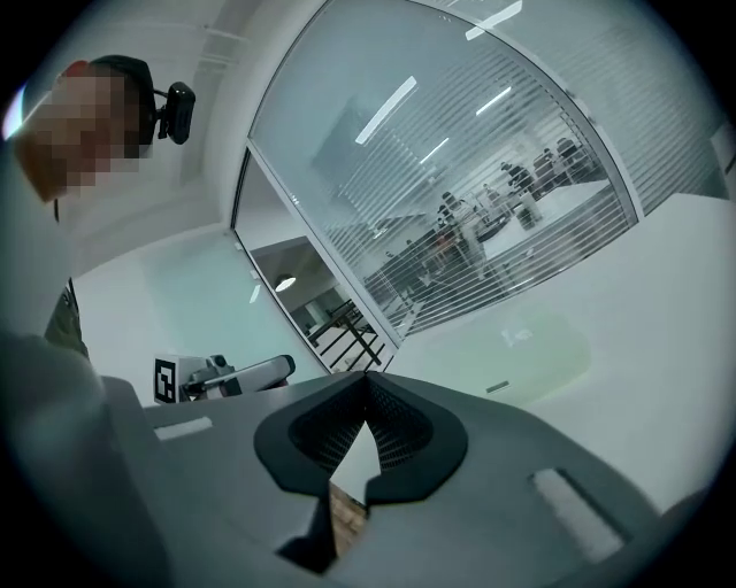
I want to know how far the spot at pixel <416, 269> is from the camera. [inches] The spot at pixel <416, 269> appears at a camera distance of 24.2 in.
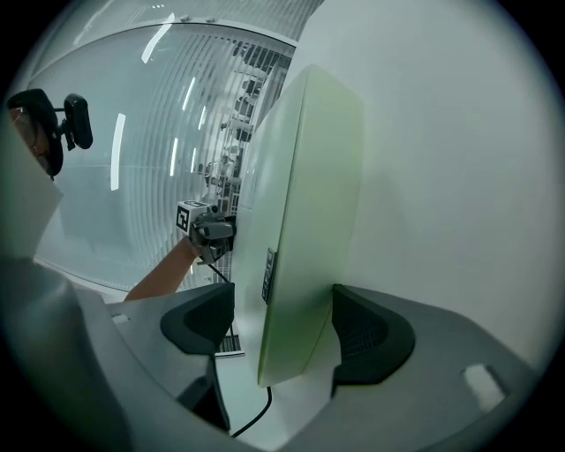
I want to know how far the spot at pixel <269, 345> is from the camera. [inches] The spot at pixel <269, 345> appears at a camera distance of 2.8 in.
